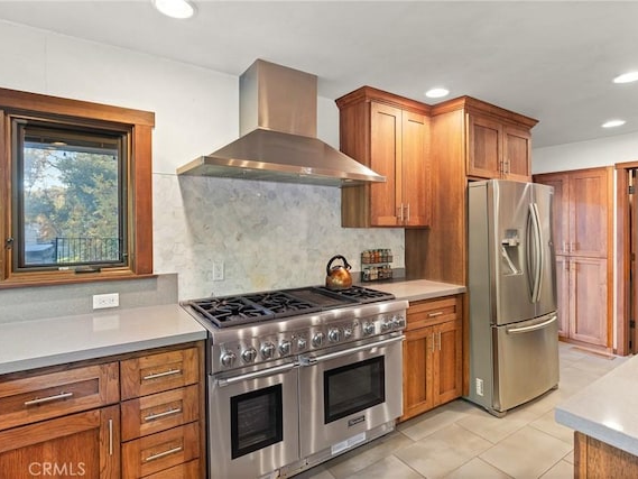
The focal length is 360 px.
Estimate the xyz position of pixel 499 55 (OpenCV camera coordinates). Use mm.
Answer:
(1088, -1108, 2164)

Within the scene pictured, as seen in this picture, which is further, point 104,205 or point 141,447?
point 104,205

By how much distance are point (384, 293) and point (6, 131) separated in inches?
92.4

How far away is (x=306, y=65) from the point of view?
7.48ft

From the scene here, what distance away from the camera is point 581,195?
13.6 ft

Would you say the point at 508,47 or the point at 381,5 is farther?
the point at 508,47

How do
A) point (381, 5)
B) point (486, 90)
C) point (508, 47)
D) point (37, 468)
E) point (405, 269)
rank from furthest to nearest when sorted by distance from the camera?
point (405, 269) → point (486, 90) → point (508, 47) → point (381, 5) → point (37, 468)

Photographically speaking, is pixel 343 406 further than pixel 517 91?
No

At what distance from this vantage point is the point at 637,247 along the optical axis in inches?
155

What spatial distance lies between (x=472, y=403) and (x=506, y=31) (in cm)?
259

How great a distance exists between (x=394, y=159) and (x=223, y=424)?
217 cm

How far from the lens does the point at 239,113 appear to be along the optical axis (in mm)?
2470

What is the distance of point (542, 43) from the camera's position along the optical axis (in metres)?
2.02

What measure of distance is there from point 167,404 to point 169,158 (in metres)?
1.42

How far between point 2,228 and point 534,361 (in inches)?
142

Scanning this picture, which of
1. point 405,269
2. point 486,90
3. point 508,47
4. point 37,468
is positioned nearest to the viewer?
point 37,468

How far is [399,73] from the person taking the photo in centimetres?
241

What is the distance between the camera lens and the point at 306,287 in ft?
8.95

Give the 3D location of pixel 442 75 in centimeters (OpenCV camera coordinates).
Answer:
(84, -111, 244)

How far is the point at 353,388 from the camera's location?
219 centimetres

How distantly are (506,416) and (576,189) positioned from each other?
293 cm

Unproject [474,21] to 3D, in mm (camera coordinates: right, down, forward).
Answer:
(788, -1099, 1815)

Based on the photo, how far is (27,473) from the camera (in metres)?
1.39
